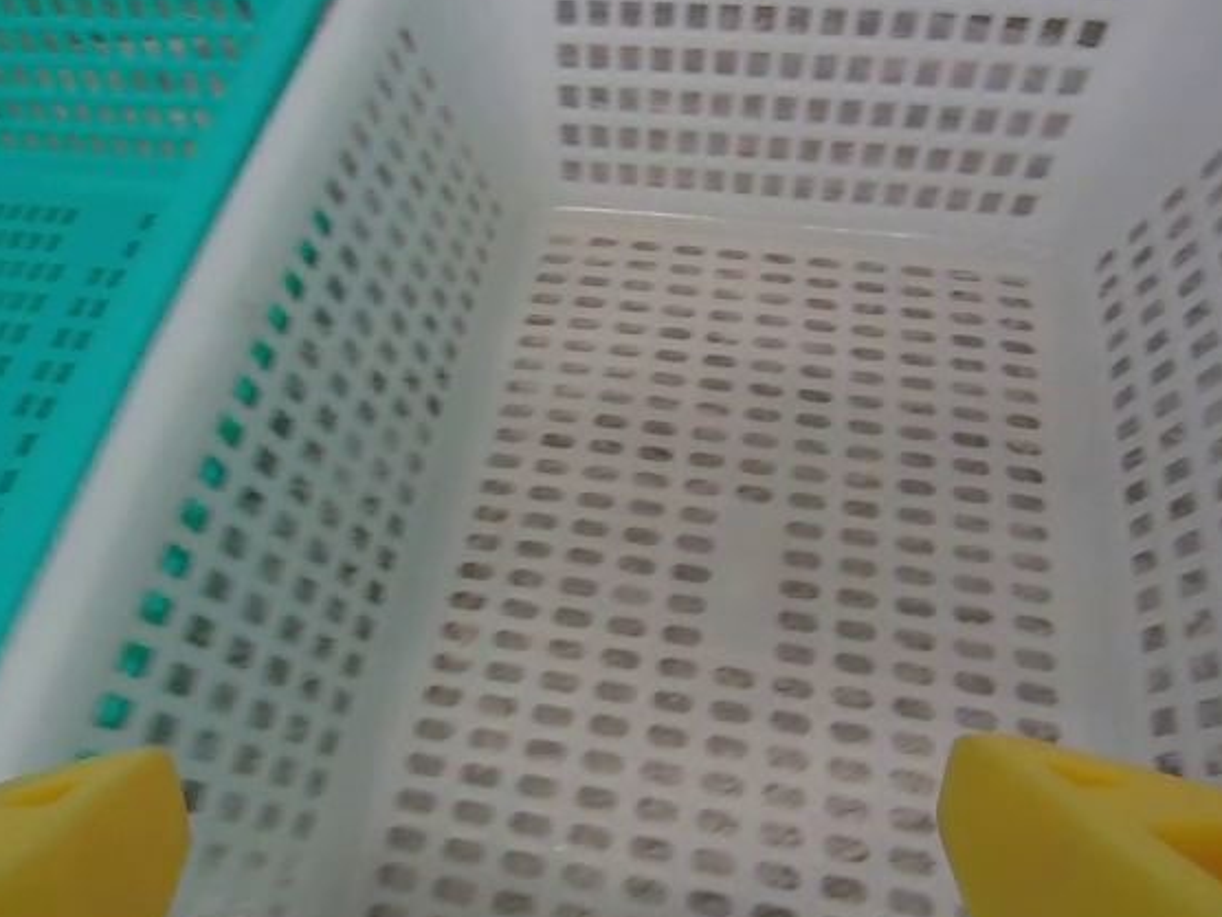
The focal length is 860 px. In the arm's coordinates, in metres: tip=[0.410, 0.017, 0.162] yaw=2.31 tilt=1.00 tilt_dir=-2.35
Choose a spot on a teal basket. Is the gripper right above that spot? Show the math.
Teal basket: at (1, 260)
Where the gripper would land: (610, 898)
Error right in the picture ≈ -0.235 m
Error up in the picture ≈ 0.235 m
Picture right, in the arm's axes = (cos(yaw), sin(yaw)) = (cos(2.31), sin(2.31)) = (-0.674, 0.739)
Picture up, in the arm's axes = (-sin(yaw), cos(yaw)) = (-0.739, -0.674)
Move = error right × picture right + error up × picture up = -0.235 × (-0.674, 0.739) + 0.235 × (-0.739, -0.674) = (-0.015, -0.332) m
Goal = tip + move = (0.410, 0.017) + (-0.015, -0.332) = (0.395, -0.315) m
Length of the move = √((-0.015)² + (-0.332)²) = 0.332 m
Lined up (within 0.02 m)? 0.332 ≥ 0.02, so no
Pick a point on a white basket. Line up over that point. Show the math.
White basket: at (770, 480)
Where the gripper would land: (610, 898)
Error right in the picture ≈ 0.056 m
Error up in the picture ≈ 0.113 m
Picture right, in the arm's axes = (cos(yaw), sin(yaw)) = (cos(2.31), sin(2.31)) = (-0.674, 0.739)
Picture up, in the arm's axes = (-sin(yaw), cos(yaw)) = (-0.739, -0.674)
Move = error right × picture right + error up × picture up = 0.056 × (-0.674, 0.739) + 0.113 × (-0.739, -0.674) = (-0.121, -0.035) m
Goal = tip + move = (0.410, 0.017) + (-0.121, -0.035) = (0.289, -0.018) m
Length of the move = √((-0.121)² + (-0.035)²) = 0.126 m
Lined up to begin with (within 0.02 m)? 0.126 ≥ 0.02, so no
